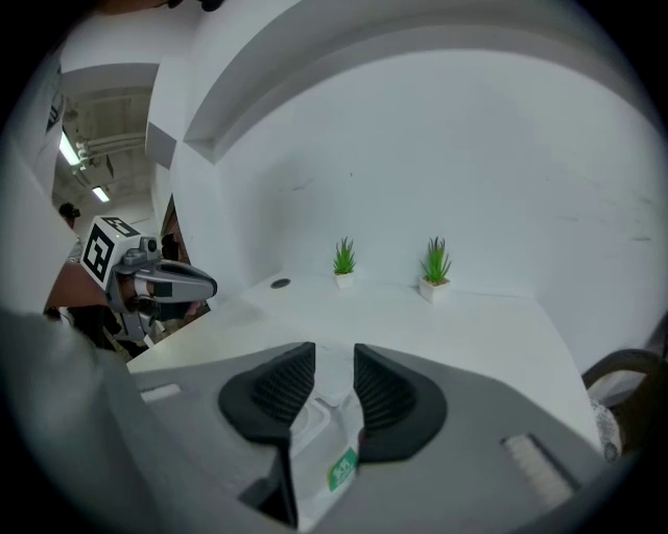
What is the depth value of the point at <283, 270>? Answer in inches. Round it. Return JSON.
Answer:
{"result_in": 24}
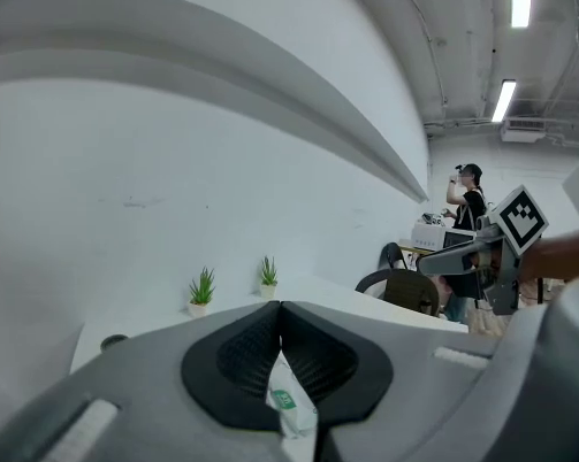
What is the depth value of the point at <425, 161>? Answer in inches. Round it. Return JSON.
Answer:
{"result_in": 108}
